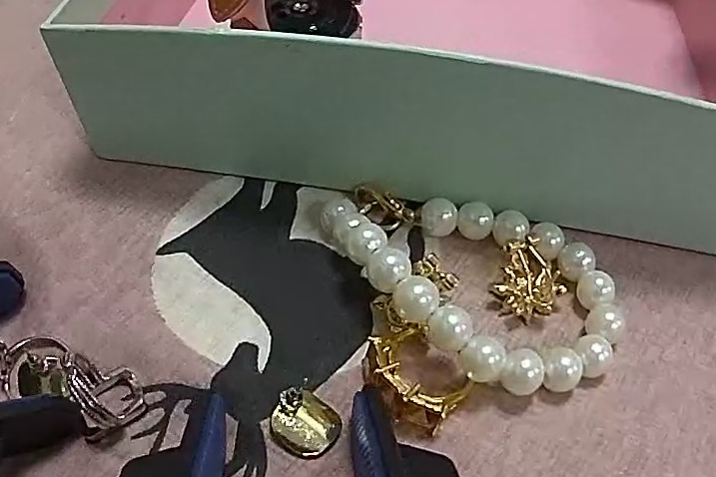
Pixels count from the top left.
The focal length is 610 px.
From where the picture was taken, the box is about nineteen centimetres away.
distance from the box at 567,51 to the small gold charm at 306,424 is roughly sixteen centimetres
